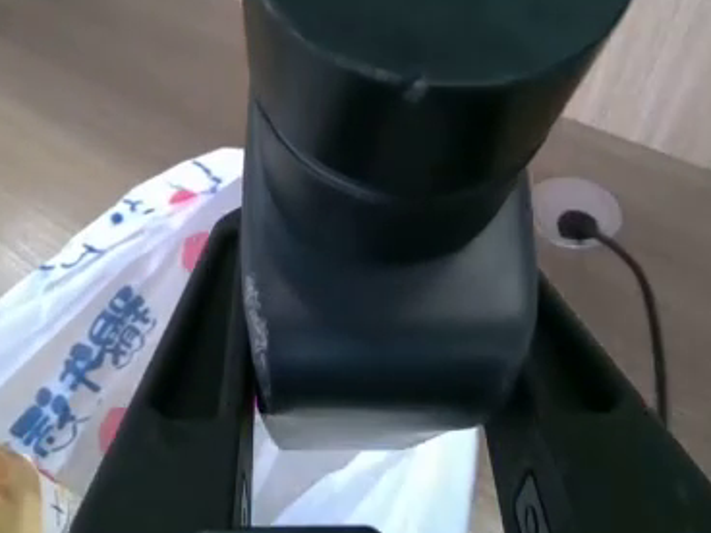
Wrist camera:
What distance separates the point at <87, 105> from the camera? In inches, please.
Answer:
19.8in
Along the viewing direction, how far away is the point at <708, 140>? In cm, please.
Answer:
42.1cm
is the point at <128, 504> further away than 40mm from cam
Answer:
yes
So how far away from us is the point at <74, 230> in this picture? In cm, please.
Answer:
41.8cm
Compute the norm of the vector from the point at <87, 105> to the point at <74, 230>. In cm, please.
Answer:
14.0cm
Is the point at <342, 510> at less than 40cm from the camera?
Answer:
yes
